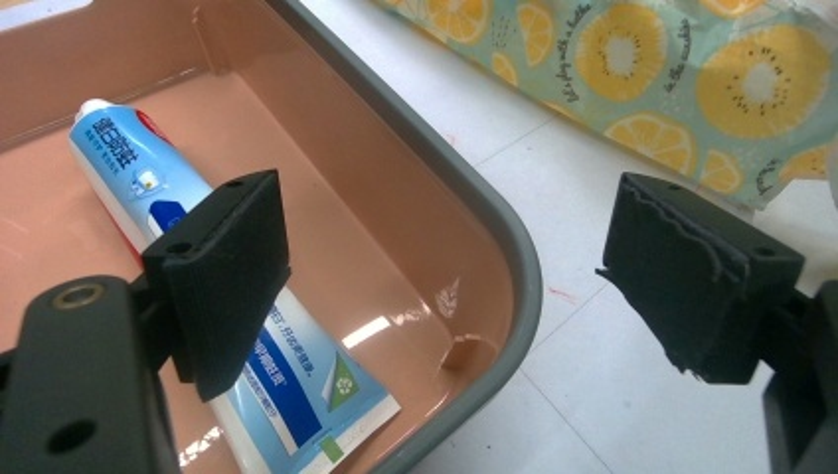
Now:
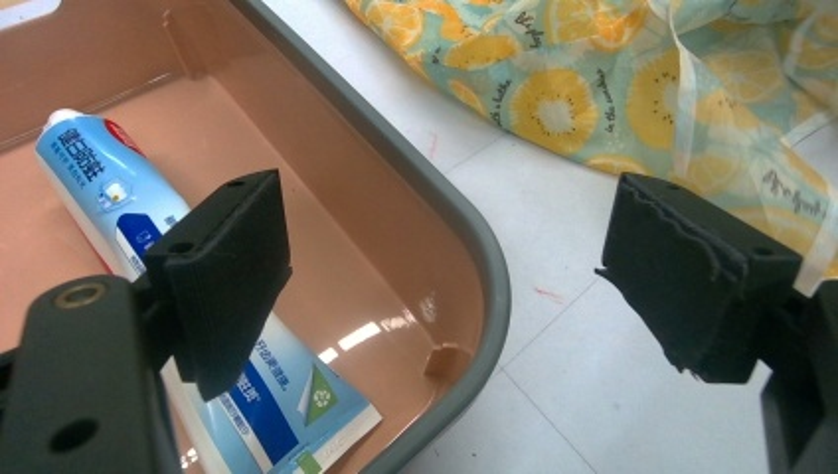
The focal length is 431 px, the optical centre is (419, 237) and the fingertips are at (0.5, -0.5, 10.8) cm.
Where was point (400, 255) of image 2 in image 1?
[421, 249]
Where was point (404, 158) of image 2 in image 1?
[435, 151]
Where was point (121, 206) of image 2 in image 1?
[153, 193]
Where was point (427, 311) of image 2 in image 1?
[444, 305]
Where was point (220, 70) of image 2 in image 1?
[244, 66]
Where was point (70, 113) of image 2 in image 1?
[101, 103]
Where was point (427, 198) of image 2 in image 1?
[457, 191]
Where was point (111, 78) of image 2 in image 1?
[138, 71]
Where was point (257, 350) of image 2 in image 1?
[284, 336]
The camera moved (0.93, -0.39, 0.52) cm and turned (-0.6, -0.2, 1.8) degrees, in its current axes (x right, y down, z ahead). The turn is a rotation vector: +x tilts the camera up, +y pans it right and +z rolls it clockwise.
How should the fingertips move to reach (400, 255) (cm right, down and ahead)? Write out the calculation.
Same point in image 1: (421, 249)
Lens distortion: small
With the camera's turn undone = (421, 249) rotated by (0.6, 0.2, -1.8) degrees = (423, 244)
Shift in x = 423 − 400 = 23 px
Pixels from centre = 423 − 419 = 4 px
Depth = (focal length × move right − pixels from centre × move ahead) ÷ shift = (431 × 0.93 − 4 × 0.52) ÷ 23 = (400.83 − 2.08) ÷ 23 = 398.75 ÷ 23 = 17.3 cm
Right of the camera = (x − centre x) × depth ÷ focal length = (400 − 419) × 17.3 ÷ 431 = -0.8 cm
Down from the camera = (y − centre y) × depth ÷ focal length = (255 − 237) × 17.3 ÷ 431 = 0.7 cm
From the fingertips = (right, down, depth) − fingertips = (-0.8, 0.7, 17.3) − (0.5, -0.5, 10.8) = (-1.3, 1.2, 6.5) cm
Is that point where the fingertips would close? no
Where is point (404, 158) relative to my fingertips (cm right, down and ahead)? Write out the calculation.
Same point in image 1: (435, 151)
Lens distortion: small
With the camera's turn undone = (435, 151) rotated by (0.6, 0.2, -1.8) degrees = (434, 146)
Shift in x = 434 − 404 = 30 px
Pixels from centre = 434 − 419 = 15 px
Depth = (focal length × move right − pixels from centre × move ahead) ÷ shift = (431 × 0.93 − 15 × 0.52) ÷ 30 = (400.83 − 7.8) ÷ 30 = 393.03 ÷ 30 = 13.1 cm
Right of the camera = (x − centre x) × depth ÷ focal length = (404 − 419) × 13.1 ÷ 431 = -0.5 cm
Down from the camera = (y − centre y) × depth ÷ focal length = (158 − 237) × 13.1 ÷ 431 = -2.4 cm
From the fingertips = (right, down, depth) − fingertips = (-0.5, -2.4, 13.1) − (0.5, -0.5, 10.8) = (-1.0, -1.9, 2.3) cm
Is that point where the fingertips would close? no
